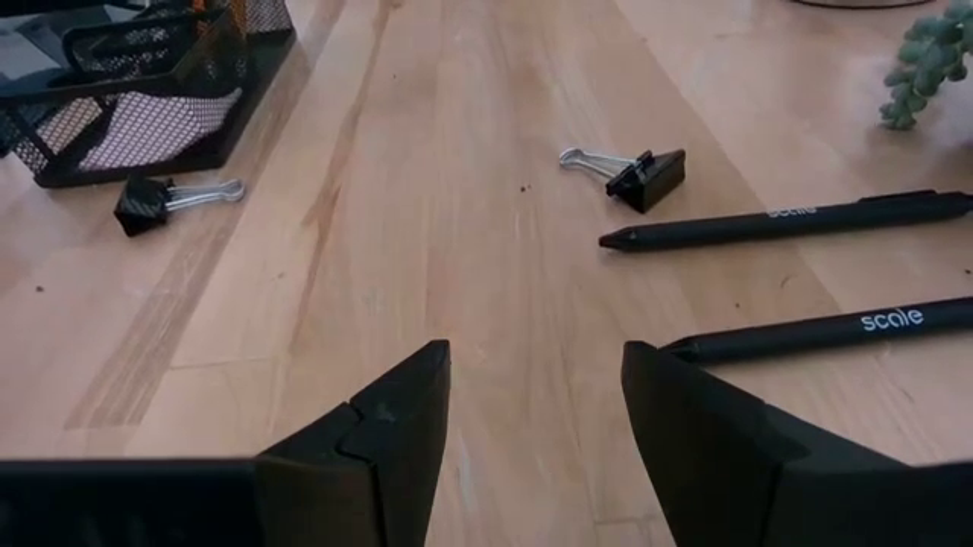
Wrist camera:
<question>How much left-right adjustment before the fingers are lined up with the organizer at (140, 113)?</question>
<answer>218 millimeters to the left</answer>
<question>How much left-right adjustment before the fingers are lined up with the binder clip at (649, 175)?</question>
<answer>56 millimeters to the right</answer>
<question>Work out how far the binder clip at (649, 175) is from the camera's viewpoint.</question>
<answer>204 millimeters</answer>
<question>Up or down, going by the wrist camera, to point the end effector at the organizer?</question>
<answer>up</answer>
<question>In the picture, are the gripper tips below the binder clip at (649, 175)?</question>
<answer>yes</answer>
